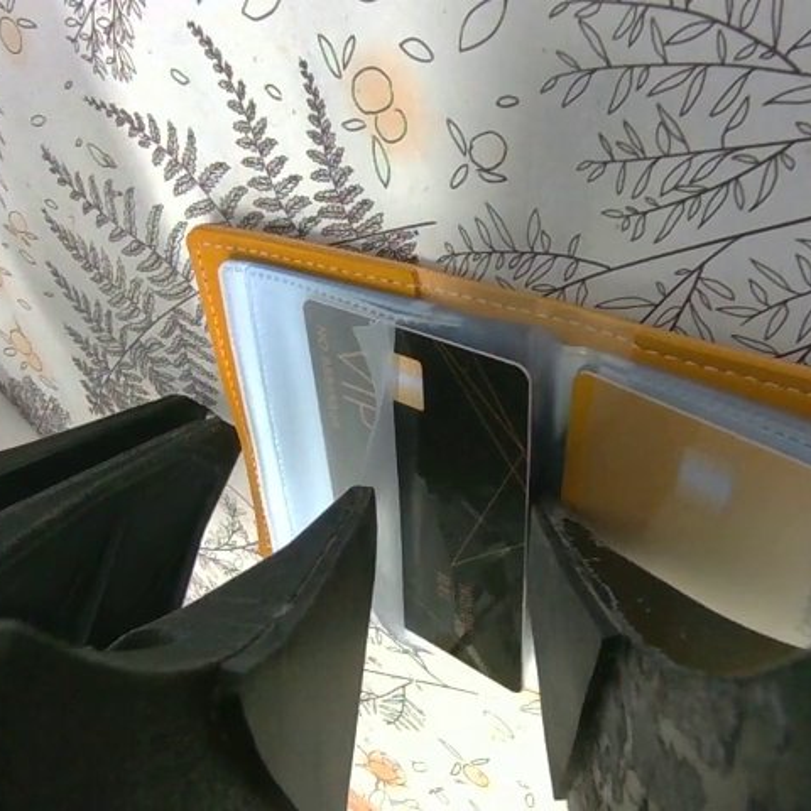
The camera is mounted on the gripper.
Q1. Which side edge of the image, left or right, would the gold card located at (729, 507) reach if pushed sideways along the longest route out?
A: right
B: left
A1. B: left

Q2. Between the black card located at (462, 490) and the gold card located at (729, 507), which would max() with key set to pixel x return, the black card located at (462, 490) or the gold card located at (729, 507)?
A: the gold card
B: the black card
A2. A: the gold card

